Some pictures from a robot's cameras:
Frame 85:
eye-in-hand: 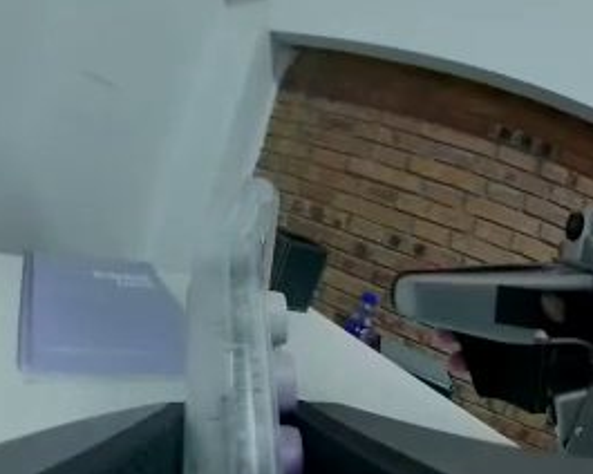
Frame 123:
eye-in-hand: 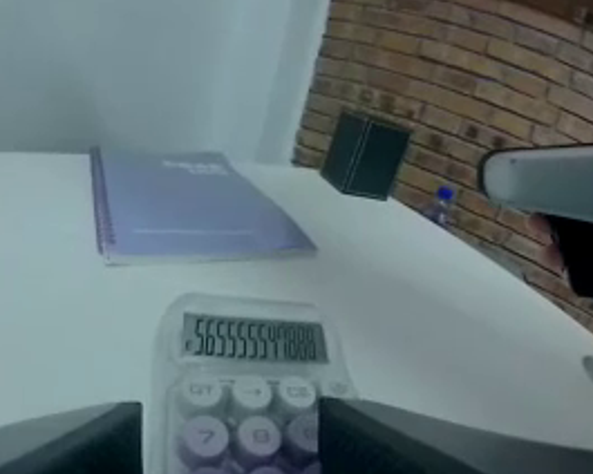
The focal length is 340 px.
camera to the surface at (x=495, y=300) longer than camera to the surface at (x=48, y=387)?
yes
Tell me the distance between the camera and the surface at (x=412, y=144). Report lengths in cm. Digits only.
109.6
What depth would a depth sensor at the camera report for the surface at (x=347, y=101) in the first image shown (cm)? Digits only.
117.7
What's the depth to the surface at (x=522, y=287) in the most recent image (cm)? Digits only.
44.3
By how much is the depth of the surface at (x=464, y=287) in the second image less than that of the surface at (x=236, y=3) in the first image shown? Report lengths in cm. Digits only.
63.0
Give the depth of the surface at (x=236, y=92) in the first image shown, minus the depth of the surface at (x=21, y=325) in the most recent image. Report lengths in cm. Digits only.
86.9
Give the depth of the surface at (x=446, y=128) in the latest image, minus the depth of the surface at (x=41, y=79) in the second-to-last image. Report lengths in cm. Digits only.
48.8
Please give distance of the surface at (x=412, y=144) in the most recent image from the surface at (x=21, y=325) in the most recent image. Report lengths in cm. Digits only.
114.5
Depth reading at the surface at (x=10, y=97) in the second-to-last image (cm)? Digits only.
49.9
